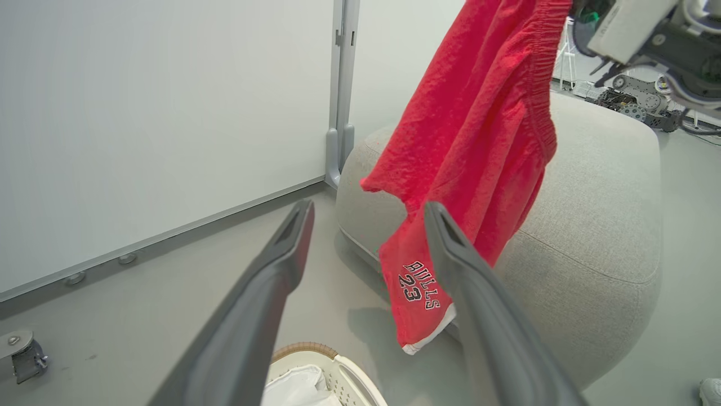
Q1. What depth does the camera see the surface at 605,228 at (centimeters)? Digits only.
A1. 36.8

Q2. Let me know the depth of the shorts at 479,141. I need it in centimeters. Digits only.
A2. 22.7

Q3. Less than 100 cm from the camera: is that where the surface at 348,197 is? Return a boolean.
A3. True

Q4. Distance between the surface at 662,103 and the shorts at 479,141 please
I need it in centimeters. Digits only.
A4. 310.8

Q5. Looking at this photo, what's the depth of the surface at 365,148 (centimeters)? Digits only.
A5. 55.9

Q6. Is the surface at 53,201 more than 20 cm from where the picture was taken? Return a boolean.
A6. True

